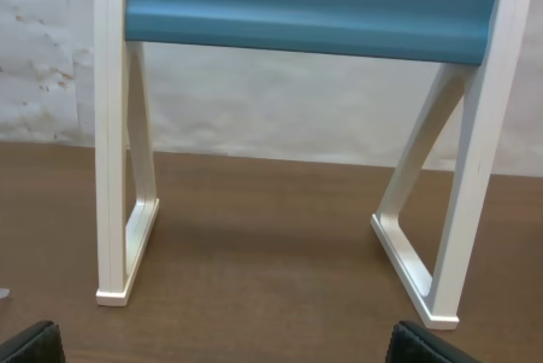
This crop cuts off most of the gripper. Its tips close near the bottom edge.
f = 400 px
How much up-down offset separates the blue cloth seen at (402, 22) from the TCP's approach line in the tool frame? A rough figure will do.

up: 6 cm

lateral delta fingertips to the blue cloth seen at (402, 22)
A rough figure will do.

right: 12 cm

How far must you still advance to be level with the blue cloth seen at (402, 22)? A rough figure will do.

about 24 cm

